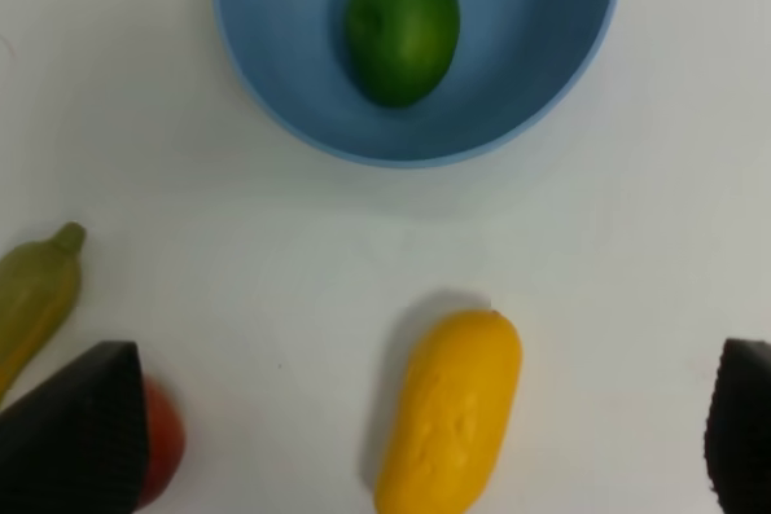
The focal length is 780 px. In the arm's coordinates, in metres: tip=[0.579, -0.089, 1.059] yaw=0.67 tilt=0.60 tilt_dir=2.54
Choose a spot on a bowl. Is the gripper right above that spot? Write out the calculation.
Bowl: at (564, 61)
Where the gripper would land: (525, 368)
Offset right in the picture: about 0.025 m
Offset up in the picture: about 0.140 m
Picture right, in the arm's axes = (cos(yaw), sin(yaw)) = (cos(0.67), sin(0.67)) = (0.784, 0.621)
Picture up, in the arm's axes = (-sin(yaw), cos(yaw)) = (-0.621, 0.784)
Move = offset right * picture right + offset up * picture up = 0.025 * (0.784, 0.621) + 0.140 * (-0.621, 0.784) = (-0.067, 0.125) m
Target = tip + move = (0.579, -0.089) + (-0.067, 0.125) = (0.512, 0.036) m
Length of the move = sqrt((-0.067)^2 + 0.125^2) = 0.142 m
Lined up (within 0.02 m)? 0.142 >= 0.02, so no
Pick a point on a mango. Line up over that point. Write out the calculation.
Mango: at (451, 411)
Where the gripper would land: (525, 368)
Offset right in the picture: about -0.033 m
Offset up in the picture: about -0.020 m
Picture right, in the arm's axes = (cos(yaw), sin(yaw)) = (cos(0.67), sin(0.67)) = (0.784, 0.621)
Picture up, in the arm's axes = (-sin(yaw), cos(yaw)) = (-0.621, 0.784)
Move = offset right * picture right + offset up * picture up = -0.033 * (0.784, 0.621) + (-0.020) * (-0.621, 0.784) = (-0.013, -0.036) m
Target = tip + move = (0.579, -0.089) + (-0.013, -0.036) = (0.566, -0.125) m
Length of the move = sqrt((-0.013)^2 + (-0.036)^2) = 0.038 m
Already lined up (within 0.02 m)? 0.038 >= 0.02, so no
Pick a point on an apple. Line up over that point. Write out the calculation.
Apple: at (162, 443)
Where the gripper would land: (525, 368)
Offset right in the picture: about -0.180 m
Offset up in the picture: about -0.036 m
Picture right, in the arm's axes = (cos(yaw), sin(yaw)) = (cos(0.67), sin(0.67)) = (0.784, 0.621)
Picture up, in the arm's axes = (-sin(yaw), cos(yaw)) = (-0.621, 0.784)
Move = offset right * picture right + offset up * picture up = -0.180 * (0.784, 0.621) + (-0.036) * (-0.621, 0.784) = (-0.119, -0.140) m
Target = tip + move = (0.579, -0.089) + (-0.119, -0.140) = (0.460, -0.229) m
Length of the move = sqrt((-0.119)^2 + (-0.140)^2) = 0.184 m
Already lined up (within 0.02 m)? 0.184 >= 0.02, so no
